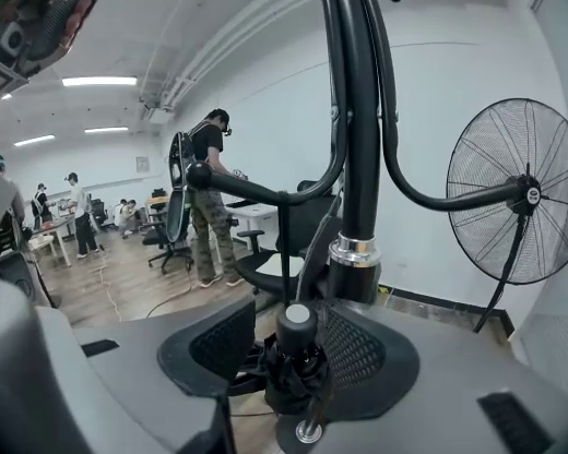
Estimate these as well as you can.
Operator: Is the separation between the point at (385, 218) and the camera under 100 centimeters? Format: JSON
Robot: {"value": false}
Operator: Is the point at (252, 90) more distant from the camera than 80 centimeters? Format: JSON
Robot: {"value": true}
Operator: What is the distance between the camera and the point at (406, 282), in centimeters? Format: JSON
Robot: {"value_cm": 118}
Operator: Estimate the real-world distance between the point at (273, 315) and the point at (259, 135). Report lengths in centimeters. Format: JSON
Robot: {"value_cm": 191}
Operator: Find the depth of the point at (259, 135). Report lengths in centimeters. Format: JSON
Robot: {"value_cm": 180}
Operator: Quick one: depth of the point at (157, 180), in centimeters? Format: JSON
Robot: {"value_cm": 492}
